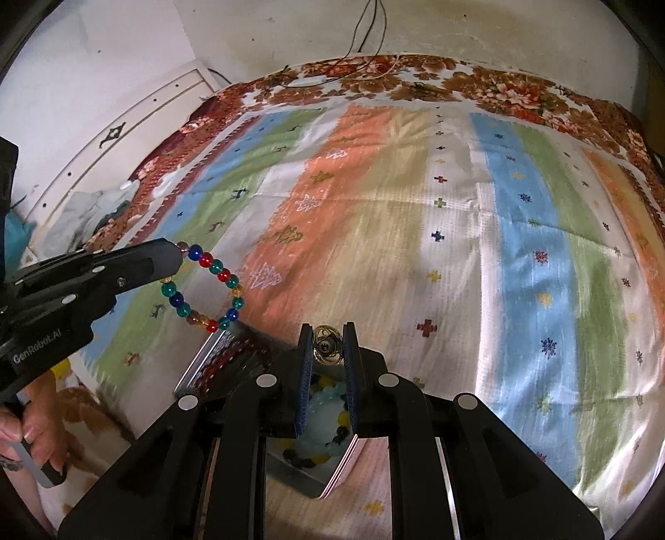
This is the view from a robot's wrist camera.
Depth difference? the point at <360, 121> vs. the point at <479, 374>. Answer: 32.3 centimetres.
Is the point at <492, 347> located more distant from the camera compared to the point at <349, 139>? Answer: No.
Depth reading at the point at <442, 342>? Answer: 21.6 centimetres.
